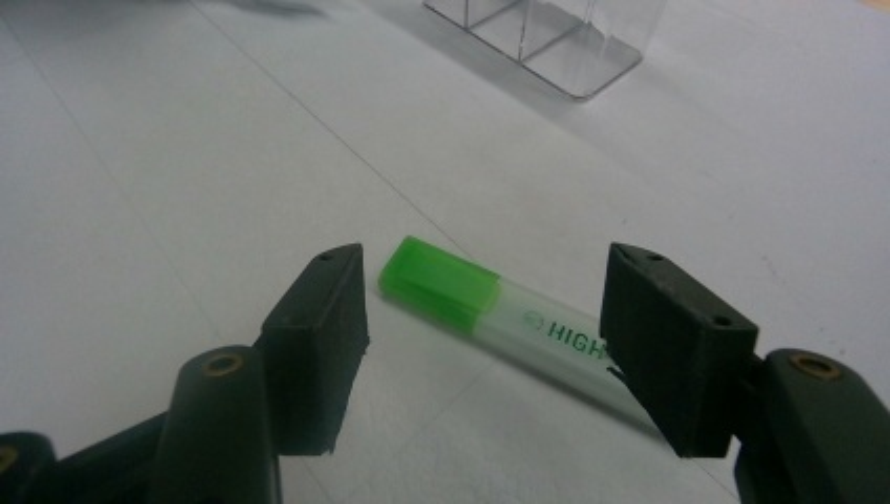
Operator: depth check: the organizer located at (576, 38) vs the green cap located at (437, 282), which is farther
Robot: The organizer is further away.
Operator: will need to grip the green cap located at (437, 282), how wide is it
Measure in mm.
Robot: My estimate is 22mm.
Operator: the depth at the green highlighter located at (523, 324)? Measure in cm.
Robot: About 15cm from the camera.
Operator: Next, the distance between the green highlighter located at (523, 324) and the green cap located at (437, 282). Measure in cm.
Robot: 3cm or so.
